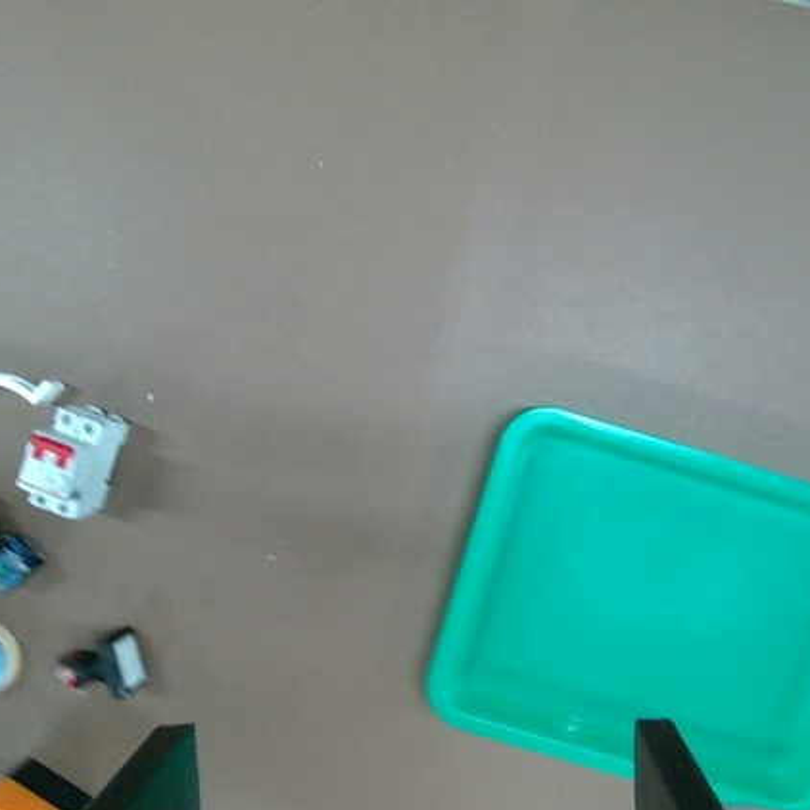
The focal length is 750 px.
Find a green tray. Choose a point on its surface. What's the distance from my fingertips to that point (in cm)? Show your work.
Where the fingertips would meet: pixel (416, 734), depth ≈ 16.4 cm
Green tray: pixel (645, 576), depth ≈ 59.3 cm
Forward = object depth - fingertip depth = 59.3 - 16.4 = 42.9 cm
Right of the fingertips ≈ 15.5 cm
Down from the fingertips ≈ 3.1 cm
Straight-line distance = √(forward² + right² + down²) = √(42.9² + 15.5² + 3.1²) = 45.7 cm
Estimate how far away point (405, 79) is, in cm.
55.3
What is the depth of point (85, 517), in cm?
59.7
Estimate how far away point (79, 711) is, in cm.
61.6
